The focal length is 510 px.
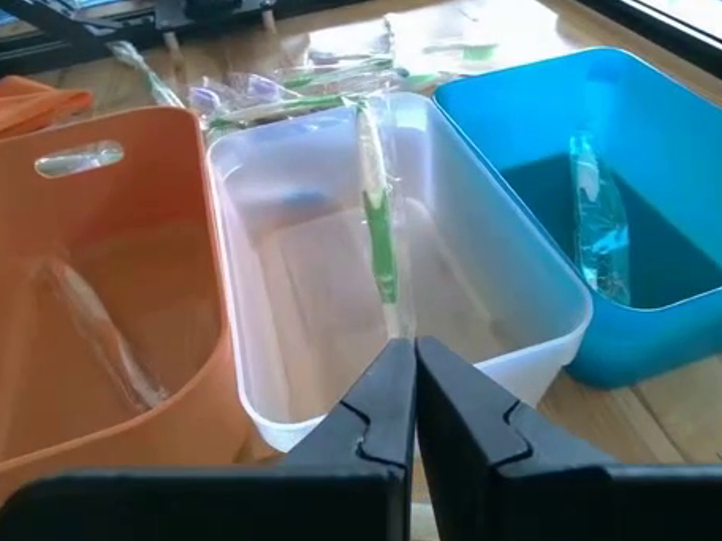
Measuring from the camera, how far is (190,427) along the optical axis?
164mm

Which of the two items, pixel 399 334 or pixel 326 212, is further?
pixel 326 212

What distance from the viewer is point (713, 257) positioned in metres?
0.265

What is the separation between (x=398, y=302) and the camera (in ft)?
0.794

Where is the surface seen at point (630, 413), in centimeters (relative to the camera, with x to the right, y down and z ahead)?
(11.6, 6.1, 21.6)

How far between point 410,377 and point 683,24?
489 mm

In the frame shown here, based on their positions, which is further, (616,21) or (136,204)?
(616,21)

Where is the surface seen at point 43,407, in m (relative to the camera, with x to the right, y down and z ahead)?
(-0.151, 0.065, 0.244)

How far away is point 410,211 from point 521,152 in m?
0.087

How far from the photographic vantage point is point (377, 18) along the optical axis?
55.2 centimetres

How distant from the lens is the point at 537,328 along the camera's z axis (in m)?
0.224

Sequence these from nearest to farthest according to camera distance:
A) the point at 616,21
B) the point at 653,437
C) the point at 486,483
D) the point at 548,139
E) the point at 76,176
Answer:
the point at 486,483, the point at 653,437, the point at 76,176, the point at 548,139, the point at 616,21

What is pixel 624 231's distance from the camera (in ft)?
0.903

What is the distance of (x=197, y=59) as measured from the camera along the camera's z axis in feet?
1.720

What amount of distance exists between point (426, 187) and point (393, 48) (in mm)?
229

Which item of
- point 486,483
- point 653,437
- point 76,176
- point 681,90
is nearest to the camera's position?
point 486,483

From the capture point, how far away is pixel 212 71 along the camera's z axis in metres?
0.500

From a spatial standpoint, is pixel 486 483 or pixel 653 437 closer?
pixel 486 483

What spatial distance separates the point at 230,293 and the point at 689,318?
170 millimetres

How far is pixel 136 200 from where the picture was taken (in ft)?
1.025

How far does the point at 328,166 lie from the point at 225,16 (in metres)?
0.337

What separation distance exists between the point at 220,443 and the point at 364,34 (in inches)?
18.17

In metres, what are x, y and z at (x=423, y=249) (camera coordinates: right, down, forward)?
(0.037, -0.013, 0.299)
